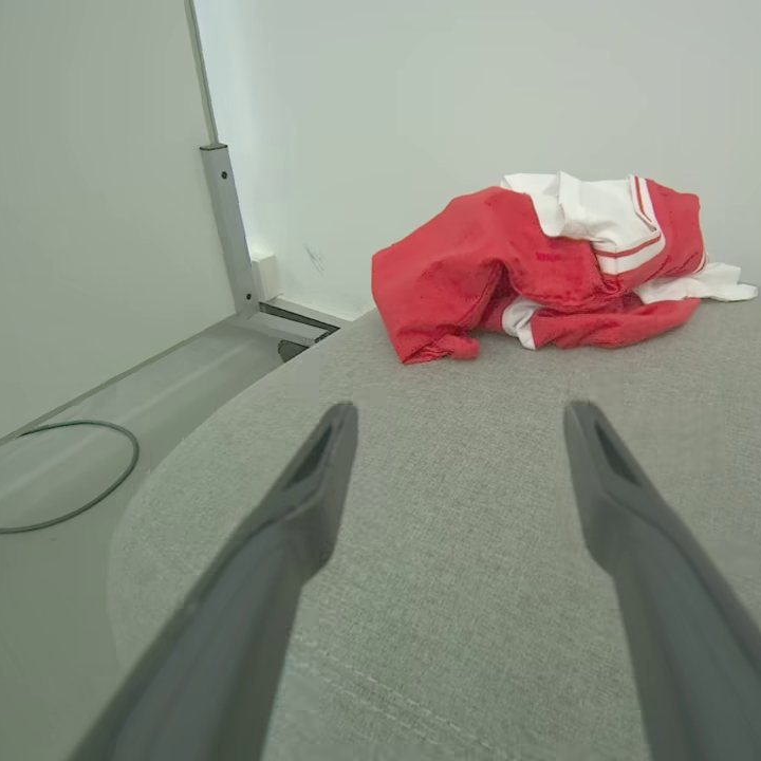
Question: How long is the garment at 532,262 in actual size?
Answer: 27 cm

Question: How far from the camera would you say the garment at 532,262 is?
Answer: 35 cm

